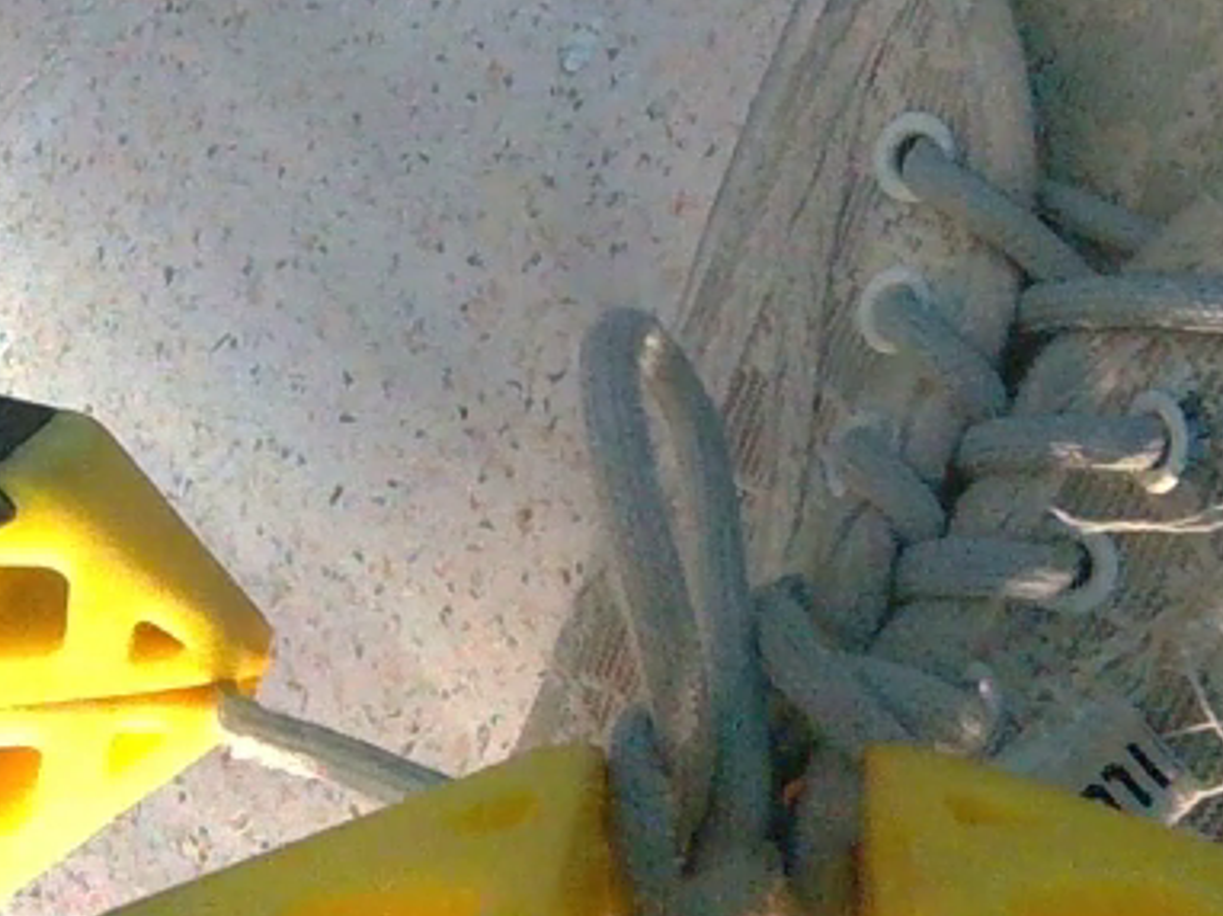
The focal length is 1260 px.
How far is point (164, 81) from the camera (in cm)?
27.9
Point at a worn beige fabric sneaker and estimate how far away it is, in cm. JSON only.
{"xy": [1211, 296], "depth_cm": 10.5}
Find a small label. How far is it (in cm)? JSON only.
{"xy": [1106, 754], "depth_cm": 10.7}
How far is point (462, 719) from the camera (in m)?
0.214
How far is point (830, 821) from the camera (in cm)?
9.4
